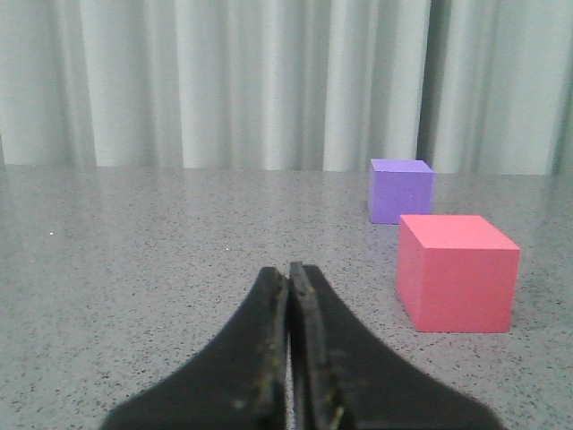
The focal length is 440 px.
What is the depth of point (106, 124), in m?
0.71
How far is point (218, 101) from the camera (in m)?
0.71
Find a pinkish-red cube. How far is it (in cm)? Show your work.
Position in the image: (457, 273)
Edges: (397, 272), (516, 274)
Size in the image = √((516 − 397)² + (274 − 272)²) = 119 px
Physical size ≈ 8.0 cm
Distance = focal length × physical size / size in the image = 440 × 8.0 / 119 = 29.6 cm
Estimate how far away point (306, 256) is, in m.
0.40
